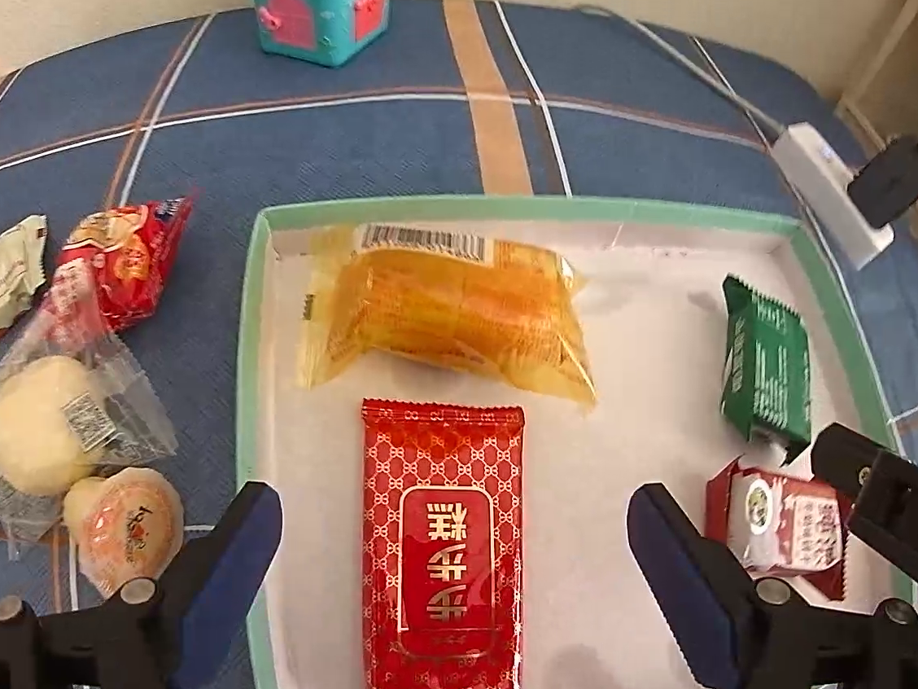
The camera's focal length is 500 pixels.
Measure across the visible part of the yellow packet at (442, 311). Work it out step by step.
Actual size ≈ 9.4 cm
Endpoints: (305, 302), (578, 321)
Size in pixels = √((578 − 305)² + (321 − 302)²) = 274 px
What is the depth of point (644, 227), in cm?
22.7
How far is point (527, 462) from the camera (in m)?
0.185
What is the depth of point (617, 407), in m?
0.199
